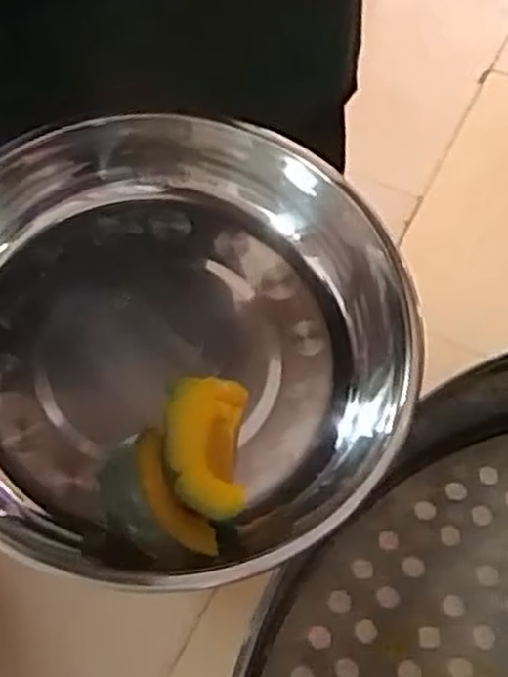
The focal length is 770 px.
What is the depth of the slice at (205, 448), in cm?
32.8
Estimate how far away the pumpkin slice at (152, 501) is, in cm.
32.5
